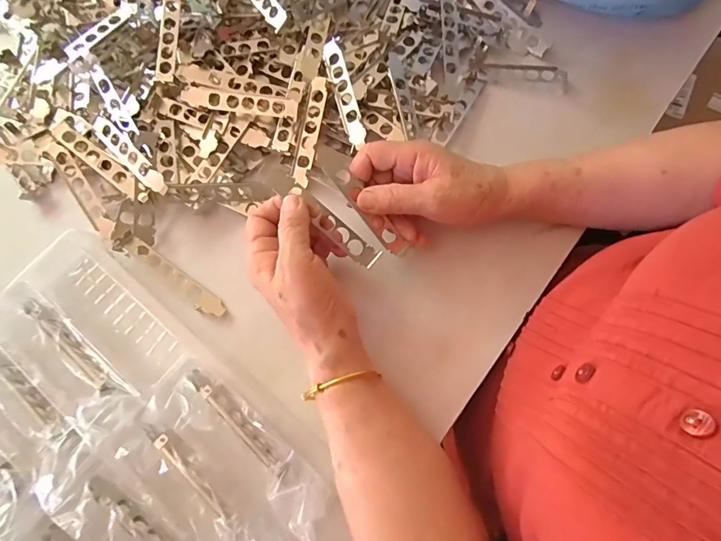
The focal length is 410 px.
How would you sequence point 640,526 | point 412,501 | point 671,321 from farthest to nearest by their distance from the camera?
1. point 412,501
2. point 671,321
3. point 640,526

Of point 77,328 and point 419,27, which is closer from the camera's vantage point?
point 77,328

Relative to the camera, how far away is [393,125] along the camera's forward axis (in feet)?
1.36

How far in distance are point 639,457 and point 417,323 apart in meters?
0.22

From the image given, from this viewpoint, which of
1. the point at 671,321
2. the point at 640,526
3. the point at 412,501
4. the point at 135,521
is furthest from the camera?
the point at 135,521

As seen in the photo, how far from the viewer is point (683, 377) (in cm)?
19.8

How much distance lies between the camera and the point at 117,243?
15.39 inches

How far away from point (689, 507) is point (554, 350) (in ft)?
0.52

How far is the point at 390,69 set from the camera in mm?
414

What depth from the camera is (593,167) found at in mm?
352

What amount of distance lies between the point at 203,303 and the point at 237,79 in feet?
0.74

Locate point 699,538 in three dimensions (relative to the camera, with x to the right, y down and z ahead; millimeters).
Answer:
(131, 104, 159)

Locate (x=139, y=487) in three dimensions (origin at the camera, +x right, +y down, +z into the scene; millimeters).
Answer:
(-181, 178, 337)

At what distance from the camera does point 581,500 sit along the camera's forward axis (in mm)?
190

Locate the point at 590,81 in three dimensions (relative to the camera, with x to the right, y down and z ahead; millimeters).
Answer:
(255, -209, 454)

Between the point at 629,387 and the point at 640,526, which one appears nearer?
the point at 640,526

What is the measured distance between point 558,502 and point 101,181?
0.46m

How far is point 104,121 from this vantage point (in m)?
0.41

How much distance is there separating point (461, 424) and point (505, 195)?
0.739ft

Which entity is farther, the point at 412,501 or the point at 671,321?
the point at 412,501

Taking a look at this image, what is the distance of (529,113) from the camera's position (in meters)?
0.44

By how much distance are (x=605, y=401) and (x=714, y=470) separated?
0.169 ft

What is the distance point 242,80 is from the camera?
41.1 centimetres
